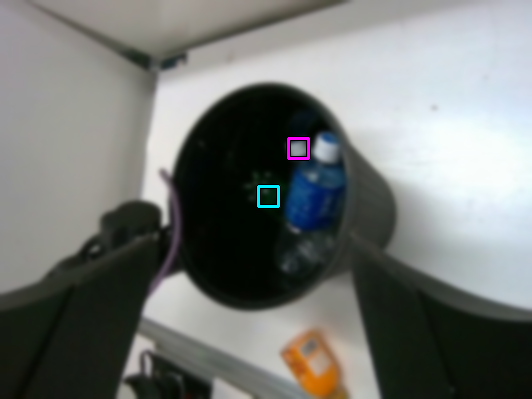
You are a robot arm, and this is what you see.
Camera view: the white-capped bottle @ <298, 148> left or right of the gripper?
right
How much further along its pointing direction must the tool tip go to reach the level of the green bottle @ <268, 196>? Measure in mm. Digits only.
221
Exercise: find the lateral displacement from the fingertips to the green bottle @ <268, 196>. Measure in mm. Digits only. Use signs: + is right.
7
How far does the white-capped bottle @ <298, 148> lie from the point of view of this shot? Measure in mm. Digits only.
443
